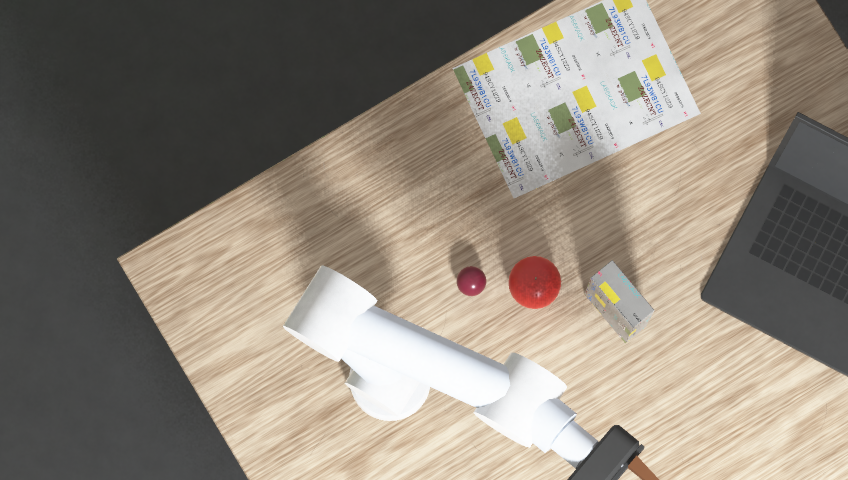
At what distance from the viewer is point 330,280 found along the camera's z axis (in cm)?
448.3

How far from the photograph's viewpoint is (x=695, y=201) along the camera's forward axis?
4899mm

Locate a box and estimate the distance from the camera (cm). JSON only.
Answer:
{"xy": [619, 301], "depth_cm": 470.5}

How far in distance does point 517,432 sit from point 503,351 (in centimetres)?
36.3

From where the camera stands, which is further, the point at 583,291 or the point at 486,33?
the point at 486,33

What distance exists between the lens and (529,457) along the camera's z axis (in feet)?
15.882

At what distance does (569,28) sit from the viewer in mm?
4938

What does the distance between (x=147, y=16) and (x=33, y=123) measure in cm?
26.3

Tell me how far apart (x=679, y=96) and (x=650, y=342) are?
0.360 metres

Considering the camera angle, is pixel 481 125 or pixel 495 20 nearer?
pixel 481 125

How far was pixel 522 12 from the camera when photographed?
18.844 feet

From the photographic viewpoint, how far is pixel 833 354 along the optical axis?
4.853 meters

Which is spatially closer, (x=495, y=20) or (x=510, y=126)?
(x=510, y=126)

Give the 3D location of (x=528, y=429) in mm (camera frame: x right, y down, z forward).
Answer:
(138, 251, 4522)

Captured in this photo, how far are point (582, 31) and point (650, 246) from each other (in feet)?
1.078

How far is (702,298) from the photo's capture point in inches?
191.60

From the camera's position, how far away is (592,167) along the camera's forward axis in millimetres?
4906

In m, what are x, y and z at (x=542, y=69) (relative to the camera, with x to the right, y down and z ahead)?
(0.171, -0.246, 4.928)
